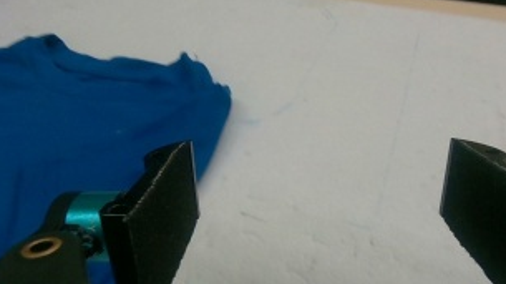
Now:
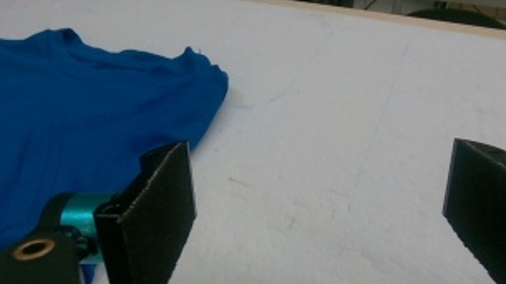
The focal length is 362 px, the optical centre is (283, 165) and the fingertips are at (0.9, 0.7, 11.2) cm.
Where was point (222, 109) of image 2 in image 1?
[227, 127]
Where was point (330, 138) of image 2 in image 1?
[345, 157]
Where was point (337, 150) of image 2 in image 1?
[353, 172]
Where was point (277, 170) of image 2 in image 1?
[292, 199]
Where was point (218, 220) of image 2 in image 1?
[233, 265]
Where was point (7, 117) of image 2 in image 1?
out of view
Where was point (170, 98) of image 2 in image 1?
[169, 118]
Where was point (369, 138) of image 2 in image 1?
[386, 156]
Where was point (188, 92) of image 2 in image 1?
[188, 109]
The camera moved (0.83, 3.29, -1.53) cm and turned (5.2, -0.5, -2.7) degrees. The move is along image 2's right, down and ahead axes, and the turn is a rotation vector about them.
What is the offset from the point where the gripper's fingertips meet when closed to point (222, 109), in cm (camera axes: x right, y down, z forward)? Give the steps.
Same point in image 1: (227, 127)
Lens distortion: small
Without the rotation = (227, 127) rotated by (-5.2, 0.5, 2.7) degrees = (232, 158)
Disparity in y = 158 - 109 = 49 px
Pixels from centre = 158 - 165 = -7 px
Depth = (focal length * move down - pixels from centre * move ahead) / disparity = (362 * 3.29 - (-7) * (-1.53)) / 49 = (1190.98 - 10.71) / 49 = 1180.27 / 49 = 24.1 cm
Right of the camera = (x - centre x) * depth / focal length = (222 - 283) * 24.1 / 362 = -4.1 cm
Down from the camera = (y - centre y) * depth / focal length = (109 - 165) * 24.1 / 362 = -3.7 cm
From the fingertips = (right, down, depth) - fingertips = (-4.1, -3.7, 24.1) - (0.9, 0.7, 11.2) = (-5.0, -4.4, 12.9) cm
Would closing now pinch that exact spot? no
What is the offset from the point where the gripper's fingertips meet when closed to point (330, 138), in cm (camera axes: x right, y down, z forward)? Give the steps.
Same point in image 1: (345, 157)
Lens distortion: small
Without the rotation = (345, 157) rotated by (-5.2, 0.5, 2.7) degrees = (348, 193)
Disparity in y = 193 - 138 = 55 px
Pixels from centre = 193 - 165 = 28 px
Depth = (focal length * move down - pixels from centre * move ahead) / disparity = (362 * 3.29 - 28 * (-1.53)) / 55 = (1190.98 - (-42.84)) / 55 = 1233.82 / 55 = 22.4 cm
Right of the camera = (x - centre x) * depth / focal length = (330 - 283) * 22.4 / 362 = 2.9 cm
Down from the camera = (y - centre y) * depth / focal length = (138 - 165) * 22.4 / 362 = -1.7 cm
From the fingertips = (right, down, depth) - fingertips = (2.9, -1.7, 22.4) - (0.9, 0.7, 11.2) = (2.0, -2.4, 11.2) cm
Would closing now pinch that exact spot? no
